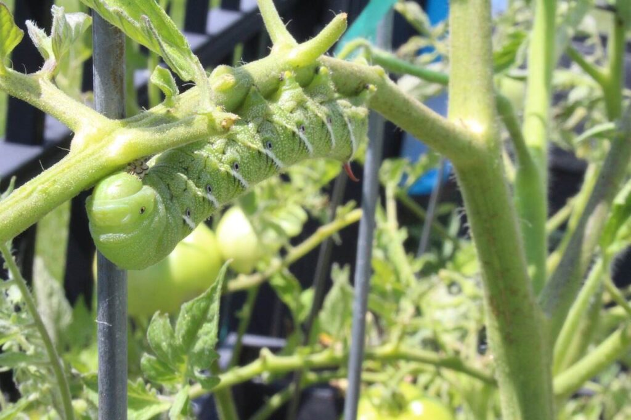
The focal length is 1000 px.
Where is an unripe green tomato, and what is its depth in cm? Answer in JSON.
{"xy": [175, 276], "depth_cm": 33.8}
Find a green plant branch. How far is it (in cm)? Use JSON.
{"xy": [336, 361], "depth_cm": 38.3}
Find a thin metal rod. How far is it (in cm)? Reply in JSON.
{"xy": [366, 241], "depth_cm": 33.9}
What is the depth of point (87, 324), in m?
0.338
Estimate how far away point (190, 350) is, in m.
0.250
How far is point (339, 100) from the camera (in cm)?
26.2
